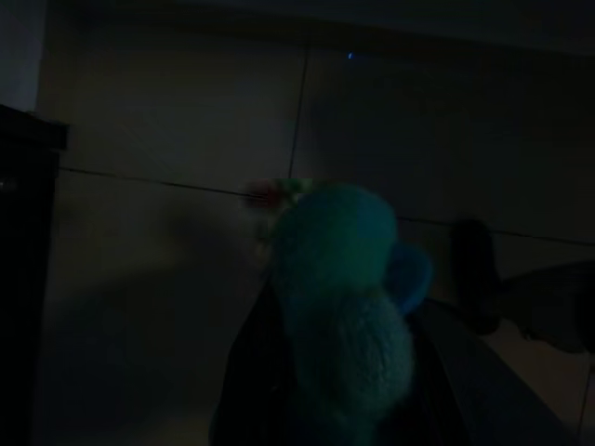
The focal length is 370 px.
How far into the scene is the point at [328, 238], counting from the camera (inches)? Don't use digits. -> Three inches
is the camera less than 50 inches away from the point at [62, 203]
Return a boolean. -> True
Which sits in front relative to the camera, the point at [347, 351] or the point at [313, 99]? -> The point at [347, 351]
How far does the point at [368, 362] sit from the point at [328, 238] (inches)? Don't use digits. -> One inch
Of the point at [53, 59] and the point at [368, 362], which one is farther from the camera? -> The point at [53, 59]
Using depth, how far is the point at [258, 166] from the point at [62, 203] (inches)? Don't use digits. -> Fourteen inches
